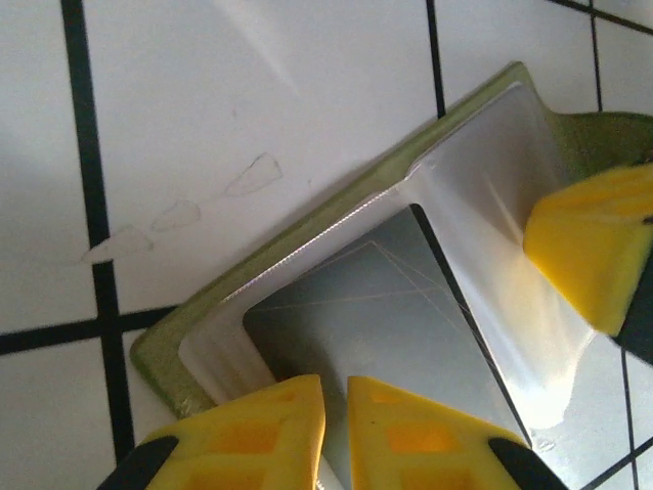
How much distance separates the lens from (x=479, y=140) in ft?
0.453

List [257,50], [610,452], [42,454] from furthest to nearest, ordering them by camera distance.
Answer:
[610,452] → [257,50] → [42,454]

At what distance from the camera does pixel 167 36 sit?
0.088 metres

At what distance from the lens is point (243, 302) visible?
9.4 cm

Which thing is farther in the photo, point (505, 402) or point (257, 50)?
point (505, 402)

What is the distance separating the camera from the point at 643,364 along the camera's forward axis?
18.9 centimetres

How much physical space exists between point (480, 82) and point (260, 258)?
0.101m

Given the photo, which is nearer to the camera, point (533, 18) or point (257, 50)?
point (257, 50)

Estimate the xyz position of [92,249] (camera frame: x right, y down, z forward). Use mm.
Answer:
(-46, 1, 80)

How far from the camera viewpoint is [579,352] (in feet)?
0.534

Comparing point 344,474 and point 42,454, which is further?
point 344,474

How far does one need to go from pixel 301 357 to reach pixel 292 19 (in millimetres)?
86

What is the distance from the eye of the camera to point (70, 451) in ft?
0.250

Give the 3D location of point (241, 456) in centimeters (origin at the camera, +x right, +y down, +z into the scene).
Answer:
(-1.2, 3.1, 5.8)

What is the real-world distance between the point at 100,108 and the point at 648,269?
0.425ft

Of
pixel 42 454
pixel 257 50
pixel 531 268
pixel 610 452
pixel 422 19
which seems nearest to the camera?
pixel 42 454

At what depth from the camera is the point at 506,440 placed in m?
0.063

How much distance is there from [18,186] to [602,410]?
0.215 meters

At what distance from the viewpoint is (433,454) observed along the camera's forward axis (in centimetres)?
5.9

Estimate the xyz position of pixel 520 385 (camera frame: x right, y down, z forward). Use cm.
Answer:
(6.9, 5.0, 14.2)

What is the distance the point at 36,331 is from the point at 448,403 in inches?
4.30

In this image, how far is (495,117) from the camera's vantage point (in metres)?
0.143

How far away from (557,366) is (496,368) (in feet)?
0.119
